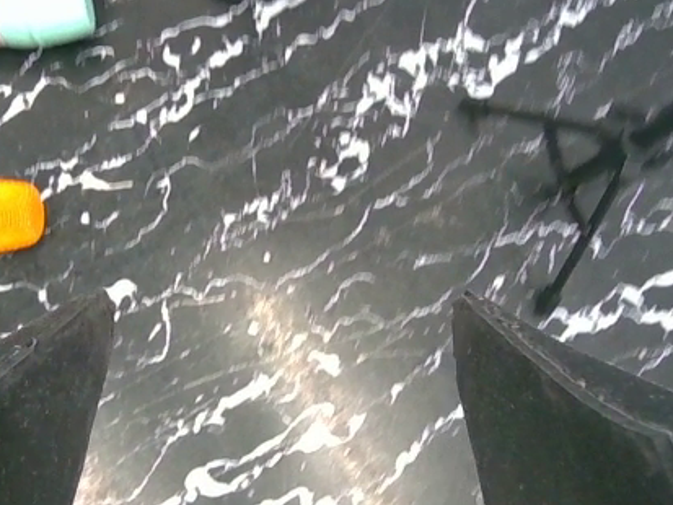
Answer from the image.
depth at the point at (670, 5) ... 20.9 in
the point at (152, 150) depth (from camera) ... 17.3 in
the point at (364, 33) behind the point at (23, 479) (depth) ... 15.1 in
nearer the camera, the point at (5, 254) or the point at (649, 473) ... The point at (649, 473)
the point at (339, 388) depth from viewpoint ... 16.9 in
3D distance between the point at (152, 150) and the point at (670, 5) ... 17.0 in
